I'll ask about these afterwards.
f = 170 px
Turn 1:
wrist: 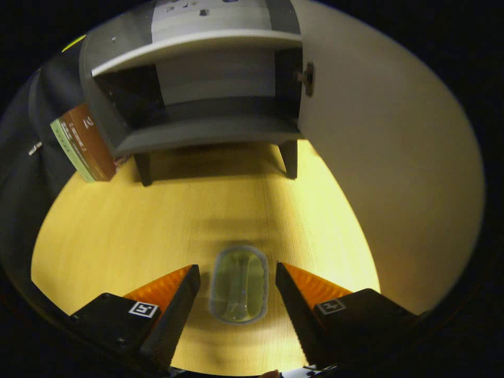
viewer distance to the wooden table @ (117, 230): 25.0 cm
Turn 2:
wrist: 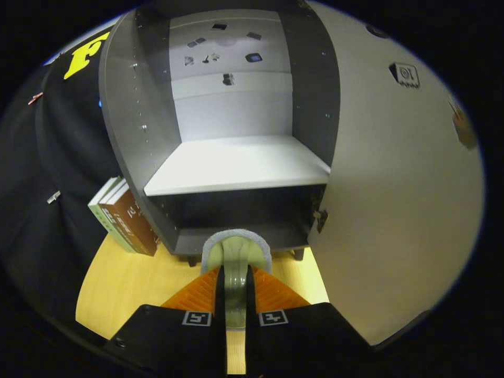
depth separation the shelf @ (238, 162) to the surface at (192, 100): 6.9 cm
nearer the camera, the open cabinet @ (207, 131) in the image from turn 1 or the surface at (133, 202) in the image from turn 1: the open cabinet @ (207, 131) in the image from turn 1
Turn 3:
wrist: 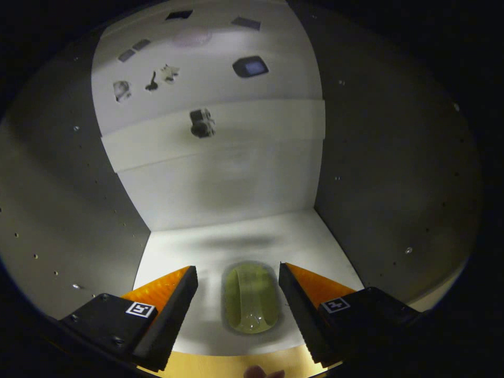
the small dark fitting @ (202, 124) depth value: 20.6 cm
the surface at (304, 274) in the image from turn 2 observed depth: 41.3 cm
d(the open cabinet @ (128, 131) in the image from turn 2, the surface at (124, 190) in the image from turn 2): 22.7 cm
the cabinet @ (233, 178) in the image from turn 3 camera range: 26.4 cm
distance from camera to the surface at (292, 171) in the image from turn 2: 30.7 cm
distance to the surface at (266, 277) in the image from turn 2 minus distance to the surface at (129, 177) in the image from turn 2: -11.1 cm
